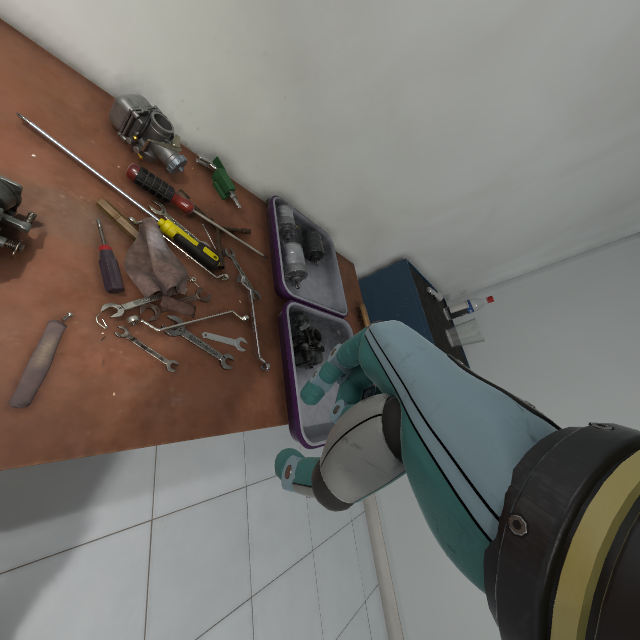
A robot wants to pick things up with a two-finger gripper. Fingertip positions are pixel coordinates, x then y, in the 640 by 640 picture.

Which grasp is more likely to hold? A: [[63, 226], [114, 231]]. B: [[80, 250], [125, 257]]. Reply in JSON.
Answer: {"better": "B", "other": "off_balance"}

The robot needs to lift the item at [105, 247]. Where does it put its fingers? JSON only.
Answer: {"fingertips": [[85, 253], [118, 255]]}

